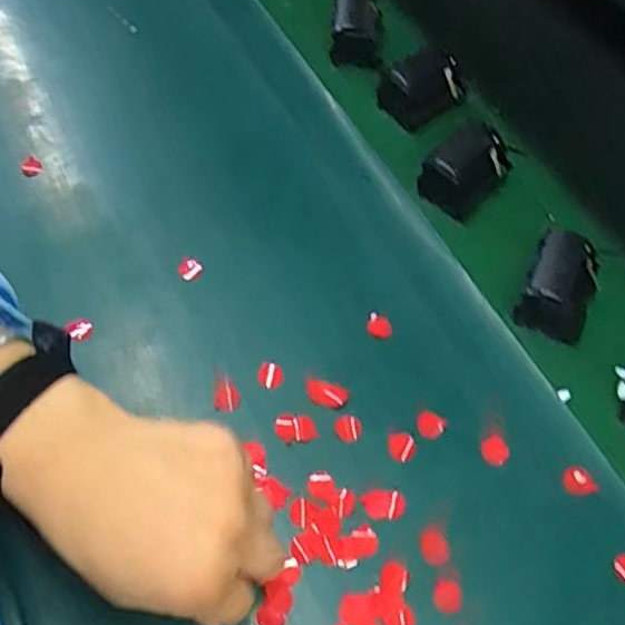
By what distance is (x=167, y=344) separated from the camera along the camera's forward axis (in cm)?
44.2

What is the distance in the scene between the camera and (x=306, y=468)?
407 millimetres

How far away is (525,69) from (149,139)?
0.659 meters

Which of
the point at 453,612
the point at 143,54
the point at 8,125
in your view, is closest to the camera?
the point at 453,612

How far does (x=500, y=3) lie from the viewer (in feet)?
2.961

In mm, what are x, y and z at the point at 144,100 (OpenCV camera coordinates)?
(-143, -180, 557)

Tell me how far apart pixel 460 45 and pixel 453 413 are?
0.675 m

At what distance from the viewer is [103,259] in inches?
18.63

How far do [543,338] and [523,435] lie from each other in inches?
3.12

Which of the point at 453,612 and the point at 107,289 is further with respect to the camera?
the point at 107,289

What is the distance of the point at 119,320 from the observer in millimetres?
451

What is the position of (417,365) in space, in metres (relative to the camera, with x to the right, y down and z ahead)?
(0.070, 0.036, 0.449)

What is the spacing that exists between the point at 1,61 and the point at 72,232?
0.221 meters

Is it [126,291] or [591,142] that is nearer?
[126,291]

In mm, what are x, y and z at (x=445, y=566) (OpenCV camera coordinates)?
(75, 145, 383)

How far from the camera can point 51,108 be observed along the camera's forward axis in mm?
560

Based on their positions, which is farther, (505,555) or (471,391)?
(471,391)

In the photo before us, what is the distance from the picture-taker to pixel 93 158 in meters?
0.523

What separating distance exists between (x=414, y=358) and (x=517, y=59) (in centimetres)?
67.4

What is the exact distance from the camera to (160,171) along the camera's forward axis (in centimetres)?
51.6

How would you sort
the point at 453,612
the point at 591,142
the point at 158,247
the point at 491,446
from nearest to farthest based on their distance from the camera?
the point at 453,612
the point at 491,446
the point at 158,247
the point at 591,142

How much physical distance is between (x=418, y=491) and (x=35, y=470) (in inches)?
9.07

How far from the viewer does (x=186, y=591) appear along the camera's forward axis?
0.872 feet
